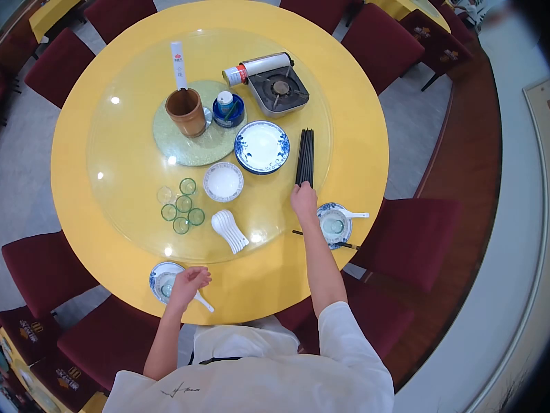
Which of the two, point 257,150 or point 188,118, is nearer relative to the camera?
point 188,118

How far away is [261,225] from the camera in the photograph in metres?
0.685

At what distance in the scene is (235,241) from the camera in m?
0.639

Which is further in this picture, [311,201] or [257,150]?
[257,150]

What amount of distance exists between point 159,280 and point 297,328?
795 mm

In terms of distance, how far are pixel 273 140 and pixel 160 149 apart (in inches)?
15.15

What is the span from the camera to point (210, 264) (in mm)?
651

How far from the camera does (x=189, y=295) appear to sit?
1.460 ft

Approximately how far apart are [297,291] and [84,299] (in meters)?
1.807

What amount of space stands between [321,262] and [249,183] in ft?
1.182

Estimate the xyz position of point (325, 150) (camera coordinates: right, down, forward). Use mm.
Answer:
(184, -201, 735)

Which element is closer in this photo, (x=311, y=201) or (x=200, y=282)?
(x=200, y=282)

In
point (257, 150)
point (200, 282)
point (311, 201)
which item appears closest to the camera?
point (200, 282)

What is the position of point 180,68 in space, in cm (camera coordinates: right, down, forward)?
(-23.4, -35.6, 42.2)

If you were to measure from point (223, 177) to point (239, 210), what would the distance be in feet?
0.449

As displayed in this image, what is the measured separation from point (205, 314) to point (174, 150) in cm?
58.0

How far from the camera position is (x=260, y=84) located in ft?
1.989

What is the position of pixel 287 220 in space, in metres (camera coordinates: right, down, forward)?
(0.043, 0.046, 0.704)

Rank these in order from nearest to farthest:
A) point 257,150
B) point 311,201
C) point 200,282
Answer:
point 200,282, point 311,201, point 257,150

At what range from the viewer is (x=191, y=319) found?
25.84 inches

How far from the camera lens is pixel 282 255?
2.279ft

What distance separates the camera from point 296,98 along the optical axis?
0.633 meters

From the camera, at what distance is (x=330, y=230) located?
68.6 centimetres
